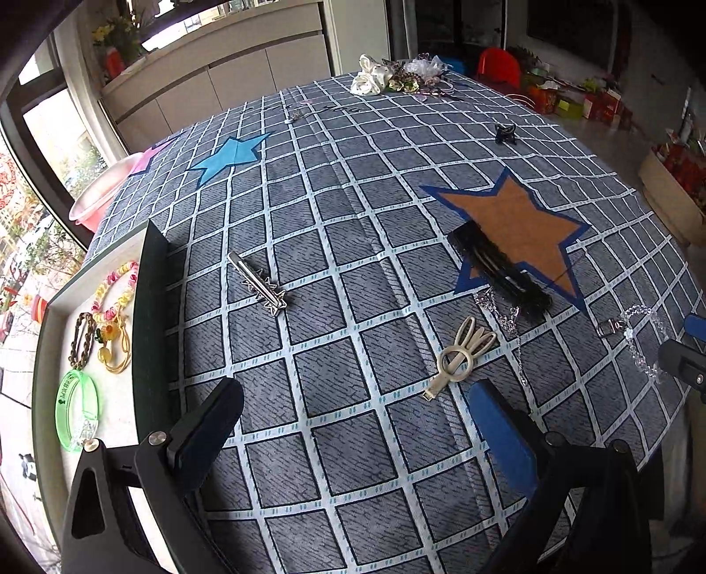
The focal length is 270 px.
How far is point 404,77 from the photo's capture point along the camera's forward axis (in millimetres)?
354

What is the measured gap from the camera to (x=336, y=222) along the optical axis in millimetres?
192

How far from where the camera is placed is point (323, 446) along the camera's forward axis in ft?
0.402

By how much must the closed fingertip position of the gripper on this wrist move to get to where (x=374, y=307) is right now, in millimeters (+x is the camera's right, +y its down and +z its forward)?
(11, -32, 27)

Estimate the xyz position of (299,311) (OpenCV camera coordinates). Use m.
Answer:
(-0.034, 0.006, 0.162)

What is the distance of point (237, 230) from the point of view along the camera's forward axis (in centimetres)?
20.7

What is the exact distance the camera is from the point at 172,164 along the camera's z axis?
1.056 feet

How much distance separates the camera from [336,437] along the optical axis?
12.4 centimetres

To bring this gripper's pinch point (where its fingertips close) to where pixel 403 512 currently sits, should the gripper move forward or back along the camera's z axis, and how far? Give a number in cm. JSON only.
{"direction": "back", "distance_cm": 2.9}

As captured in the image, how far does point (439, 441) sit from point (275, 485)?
8.7cm

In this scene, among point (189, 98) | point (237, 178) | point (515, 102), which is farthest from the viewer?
point (189, 98)

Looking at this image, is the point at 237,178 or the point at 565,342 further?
the point at 237,178

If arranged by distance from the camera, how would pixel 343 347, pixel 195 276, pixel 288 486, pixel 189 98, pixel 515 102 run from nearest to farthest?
pixel 288 486, pixel 343 347, pixel 195 276, pixel 515 102, pixel 189 98

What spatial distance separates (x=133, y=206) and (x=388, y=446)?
1.408 ft

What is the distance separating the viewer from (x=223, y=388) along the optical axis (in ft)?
0.295

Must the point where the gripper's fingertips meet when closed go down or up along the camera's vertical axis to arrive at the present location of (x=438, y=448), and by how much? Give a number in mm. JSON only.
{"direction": "down", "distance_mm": 37}

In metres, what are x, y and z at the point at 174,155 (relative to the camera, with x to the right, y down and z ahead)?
(-0.314, -0.252, 0.341)

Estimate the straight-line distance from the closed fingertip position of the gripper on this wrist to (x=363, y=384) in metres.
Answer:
0.011

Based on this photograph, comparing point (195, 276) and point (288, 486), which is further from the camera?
point (195, 276)

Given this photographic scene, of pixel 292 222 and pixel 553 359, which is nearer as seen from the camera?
pixel 553 359

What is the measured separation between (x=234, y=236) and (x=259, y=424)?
0.491ft

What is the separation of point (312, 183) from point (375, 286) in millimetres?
125

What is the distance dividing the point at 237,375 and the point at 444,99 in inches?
18.20

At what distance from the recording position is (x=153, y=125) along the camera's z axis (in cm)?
85.3

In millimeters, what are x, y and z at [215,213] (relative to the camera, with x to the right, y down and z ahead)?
(-135, -85, 226)

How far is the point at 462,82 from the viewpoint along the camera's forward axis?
1.304 feet

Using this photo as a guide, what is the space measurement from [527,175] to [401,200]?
14.4cm
